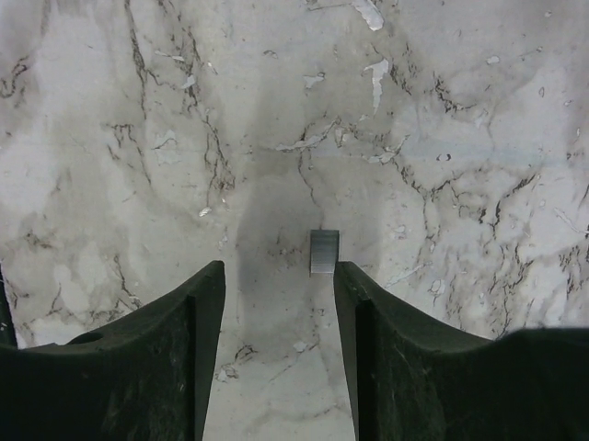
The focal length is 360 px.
From the look of it, pixel column 385, row 66 is 5.6 inches from the camera.
From the look of it, pixel column 144, row 142 is 6.1 inches from the camera.
From the look of it, pixel column 487, row 38 is 5.4 inches from the camera.
